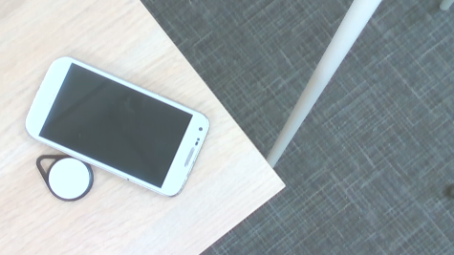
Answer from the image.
If the photo is trimmed a little at a time from the top, which of the white phone or the round white tag at (x=70, y=178) gets cut off first?
Answer: the white phone
Suppose the right side of the image were blacked out. Would the round white tag at (x=70, y=178) be hidden?
Answer: no
Cropping in from just one edge, from which edge, top or bottom, would the round white tag at (x=70, y=178) survive longer than the white phone?
Answer: top
